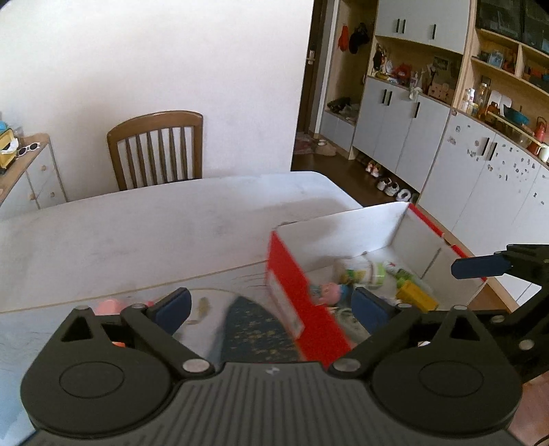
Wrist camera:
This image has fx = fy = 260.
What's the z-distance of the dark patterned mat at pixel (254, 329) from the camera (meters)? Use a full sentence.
From the viewpoint of this photo, the dark patterned mat at pixel (254, 329) is 0.326 m away.

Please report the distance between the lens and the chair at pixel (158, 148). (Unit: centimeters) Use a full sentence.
The estimated depth of the chair at pixel (158, 148) from the camera is 107.5 cm.

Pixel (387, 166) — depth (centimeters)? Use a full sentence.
The z-distance from the camera to pixel (387, 166) is 216.6 cm.

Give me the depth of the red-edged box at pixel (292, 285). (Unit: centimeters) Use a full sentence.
In camera coordinates, the red-edged box at pixel (292, 285) has a depth of 29.7 cm.

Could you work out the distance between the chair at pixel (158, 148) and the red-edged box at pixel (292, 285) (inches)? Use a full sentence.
The estimated distance from the red-edged box at pixel (292, 285) to the chair at pixel (158, 148) is 41.5 in.

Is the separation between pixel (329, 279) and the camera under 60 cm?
yes

